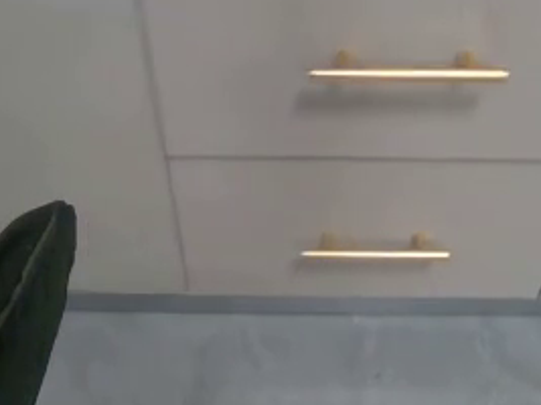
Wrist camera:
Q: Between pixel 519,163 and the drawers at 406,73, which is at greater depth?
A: pixel 519,163
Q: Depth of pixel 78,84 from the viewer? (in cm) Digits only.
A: 56.8
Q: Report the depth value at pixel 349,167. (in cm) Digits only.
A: 63.5
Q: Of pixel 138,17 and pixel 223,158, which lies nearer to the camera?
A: pixel 138,17
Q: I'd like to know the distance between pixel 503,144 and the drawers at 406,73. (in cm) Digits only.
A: 13.6
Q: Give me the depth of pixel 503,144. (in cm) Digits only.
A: 61.3
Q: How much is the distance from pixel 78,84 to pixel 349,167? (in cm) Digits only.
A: 25.7
